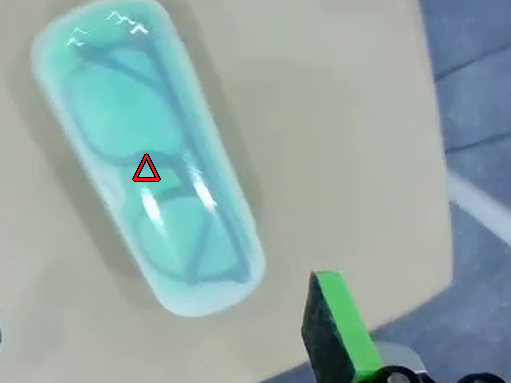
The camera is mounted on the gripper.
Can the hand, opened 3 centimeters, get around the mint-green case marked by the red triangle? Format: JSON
{"estimate": false}
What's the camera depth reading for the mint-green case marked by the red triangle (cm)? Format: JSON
{"estimate_cm": 25.0}
